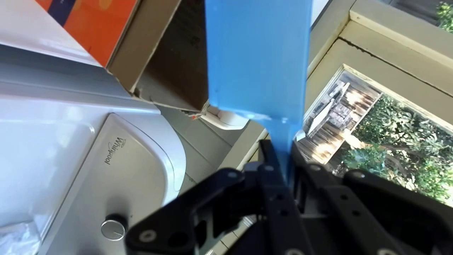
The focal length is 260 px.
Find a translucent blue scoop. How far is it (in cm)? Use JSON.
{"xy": [257, 28], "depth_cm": 13.8}
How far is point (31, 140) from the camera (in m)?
0.404
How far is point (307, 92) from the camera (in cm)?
66.3
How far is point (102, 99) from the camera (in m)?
0.469
